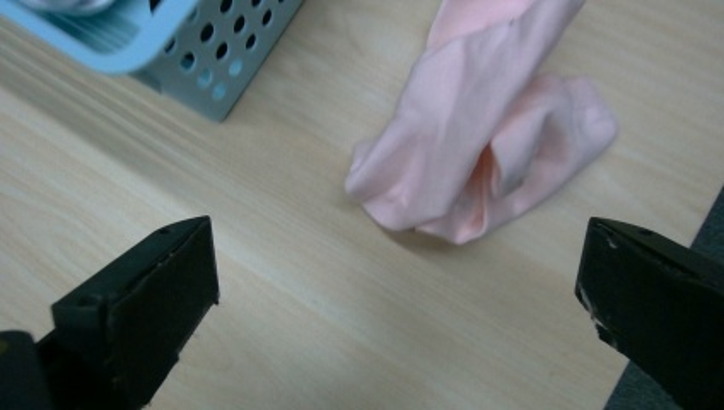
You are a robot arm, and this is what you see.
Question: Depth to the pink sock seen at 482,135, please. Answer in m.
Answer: 0.149 meters

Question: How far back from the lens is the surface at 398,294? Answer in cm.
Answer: 19.0 centimeters

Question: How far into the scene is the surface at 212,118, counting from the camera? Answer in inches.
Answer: 7.7 inches

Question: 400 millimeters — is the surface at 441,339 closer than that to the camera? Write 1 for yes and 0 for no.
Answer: 1

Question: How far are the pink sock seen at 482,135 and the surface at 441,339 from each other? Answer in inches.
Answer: 4.0 inches

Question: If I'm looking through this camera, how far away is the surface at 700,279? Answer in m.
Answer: 0.060 meters

